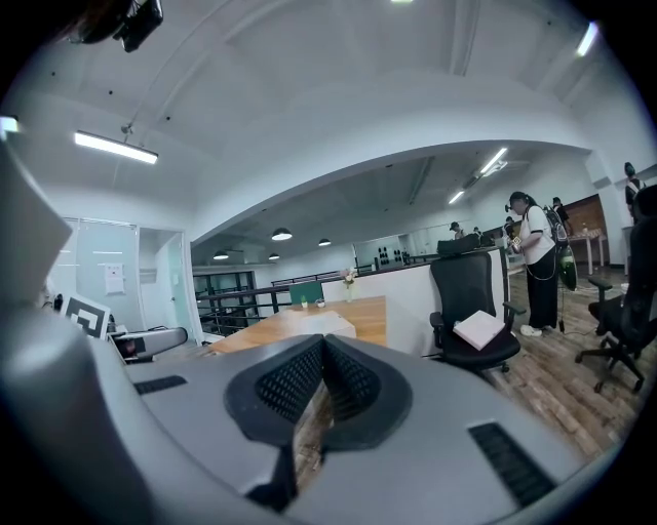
What's the additional depth of pixel <229, 196> compared with pixel <274, 190> (metres)? Round it.
About 0.3m
From this vantage point, how far off is pixel <426, 146> (metres)? Round it.
About 1.2m
Could you estimate how much farther pixel <191, 211> is from the camera than pixel <377, 281> (metres)? Round it.
About 1.3m
